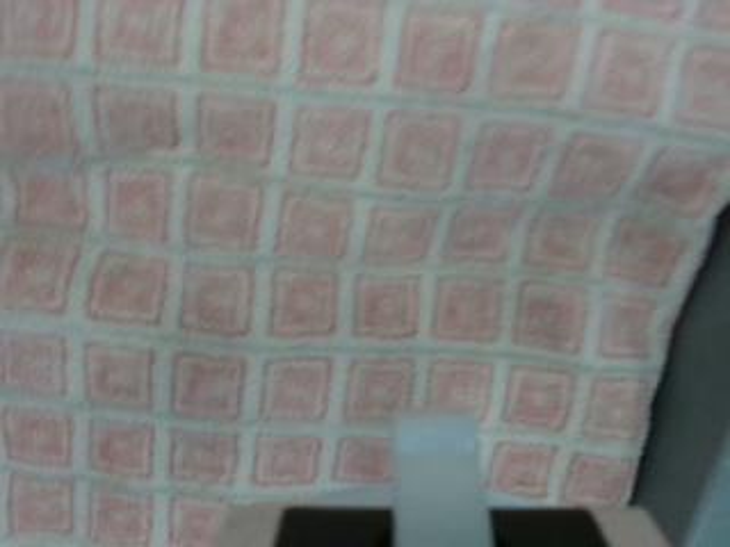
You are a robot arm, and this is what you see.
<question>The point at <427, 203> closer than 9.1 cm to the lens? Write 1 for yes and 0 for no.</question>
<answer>0</answer>
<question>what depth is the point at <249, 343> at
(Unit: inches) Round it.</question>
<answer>7 in</answer>
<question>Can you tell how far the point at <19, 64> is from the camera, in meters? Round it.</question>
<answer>0.15 m</answer>
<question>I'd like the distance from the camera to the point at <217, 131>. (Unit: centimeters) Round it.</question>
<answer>17 cm</answer>
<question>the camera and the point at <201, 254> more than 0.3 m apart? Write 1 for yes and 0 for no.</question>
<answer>0</answer>
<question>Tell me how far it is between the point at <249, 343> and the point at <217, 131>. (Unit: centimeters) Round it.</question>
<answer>5 cm</answer>
